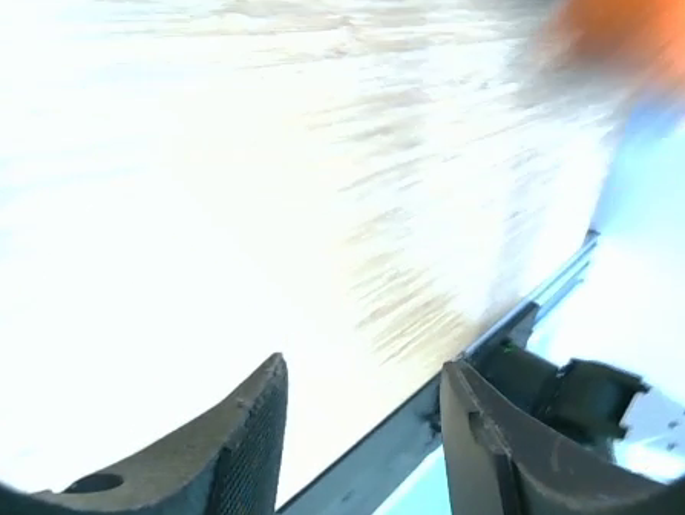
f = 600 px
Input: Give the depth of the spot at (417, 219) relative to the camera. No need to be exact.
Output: 36 centimeters
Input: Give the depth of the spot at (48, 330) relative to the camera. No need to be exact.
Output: 19 centimeters
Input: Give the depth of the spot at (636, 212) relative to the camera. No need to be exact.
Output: 75 centimeters
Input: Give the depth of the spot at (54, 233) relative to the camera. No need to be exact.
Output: 18 centimeters
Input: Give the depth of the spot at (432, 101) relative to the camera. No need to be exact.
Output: 32 centimeters
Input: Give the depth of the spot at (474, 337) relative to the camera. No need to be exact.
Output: 55 centimeters
